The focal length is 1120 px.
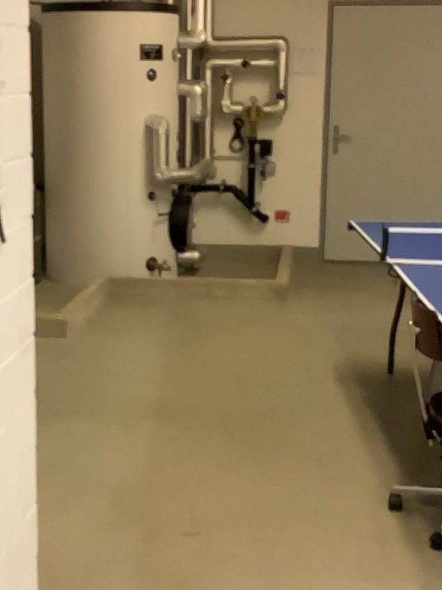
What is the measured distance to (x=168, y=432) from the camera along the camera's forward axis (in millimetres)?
4728

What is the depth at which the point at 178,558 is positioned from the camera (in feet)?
11.8

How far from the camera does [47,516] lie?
12.6 feet

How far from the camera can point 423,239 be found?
15.2 feet
